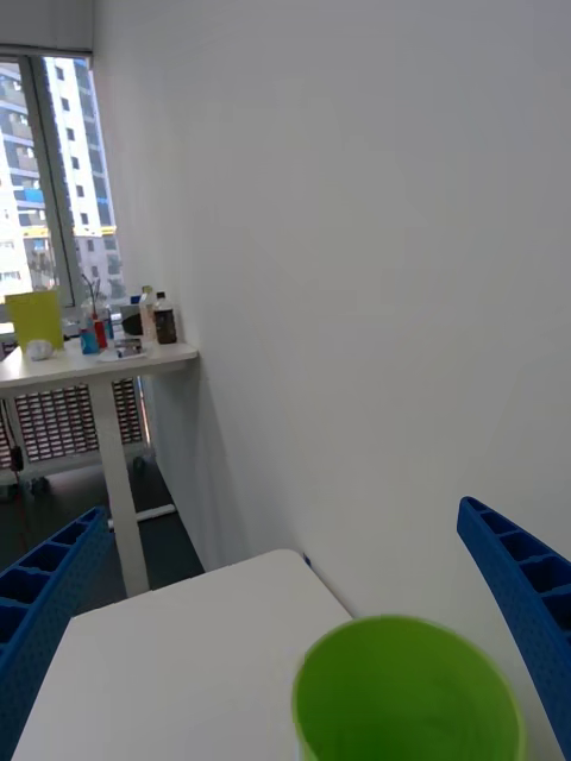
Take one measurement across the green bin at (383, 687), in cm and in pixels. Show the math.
True size ≈ 16.0 cm
Opposite edges: (294, 688), (509, 688)
Apparent size = 509 - 294 = 215 px
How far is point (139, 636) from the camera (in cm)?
72.2
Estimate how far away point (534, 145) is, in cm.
34.2
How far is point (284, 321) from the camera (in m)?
0.81
